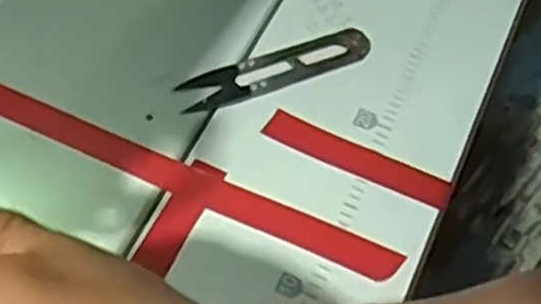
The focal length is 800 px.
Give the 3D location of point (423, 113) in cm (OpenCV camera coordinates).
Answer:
(7.8, -2.0, 41.3)

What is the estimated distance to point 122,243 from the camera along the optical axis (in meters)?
0.361

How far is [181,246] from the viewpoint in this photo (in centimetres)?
36.7

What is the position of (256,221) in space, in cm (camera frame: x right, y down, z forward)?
(-0.7, 3.2, 37.3)

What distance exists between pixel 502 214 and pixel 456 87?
1.869ft

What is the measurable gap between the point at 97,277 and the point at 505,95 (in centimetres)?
70.4

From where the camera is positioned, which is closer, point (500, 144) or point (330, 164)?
point (330, 164)

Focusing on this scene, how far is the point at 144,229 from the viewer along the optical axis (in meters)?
0.368

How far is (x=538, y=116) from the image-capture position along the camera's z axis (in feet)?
2.706

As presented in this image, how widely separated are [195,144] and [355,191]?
0.080 meters

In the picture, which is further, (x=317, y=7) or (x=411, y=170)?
(x=317, y=7)

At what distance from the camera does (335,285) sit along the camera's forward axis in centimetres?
35.9

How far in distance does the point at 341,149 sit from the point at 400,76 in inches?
2.28

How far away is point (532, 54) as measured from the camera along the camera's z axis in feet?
2.729

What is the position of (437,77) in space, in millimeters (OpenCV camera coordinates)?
(87, -39, 425)

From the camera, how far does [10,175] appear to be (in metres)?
0.376

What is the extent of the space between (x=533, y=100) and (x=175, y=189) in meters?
0.546

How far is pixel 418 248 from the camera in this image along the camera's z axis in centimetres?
37.1

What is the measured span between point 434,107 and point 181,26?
0.153 m

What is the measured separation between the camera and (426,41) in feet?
1.434

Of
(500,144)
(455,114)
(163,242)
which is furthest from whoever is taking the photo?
(500,144)

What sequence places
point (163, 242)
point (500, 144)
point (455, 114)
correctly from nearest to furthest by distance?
1. point (163, 242)
2. point (455, 114)
3. point (500, 144)

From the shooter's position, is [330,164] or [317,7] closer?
[330,164]
